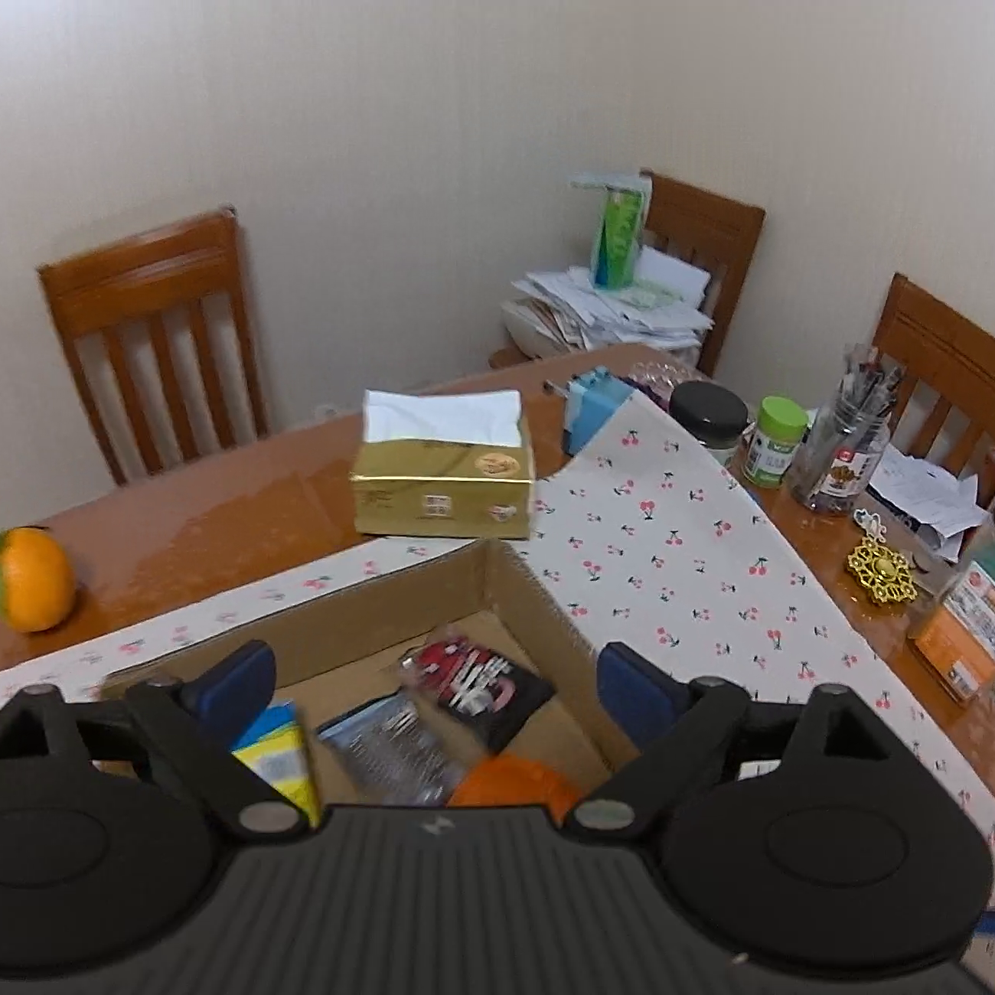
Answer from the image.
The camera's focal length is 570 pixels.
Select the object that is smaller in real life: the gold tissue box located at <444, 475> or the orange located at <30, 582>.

the orange

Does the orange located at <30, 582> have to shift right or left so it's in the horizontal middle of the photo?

right

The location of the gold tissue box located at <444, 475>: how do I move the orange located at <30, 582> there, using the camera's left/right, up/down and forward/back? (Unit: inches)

11.9in to the right / 3.0in up / 2.5in forward

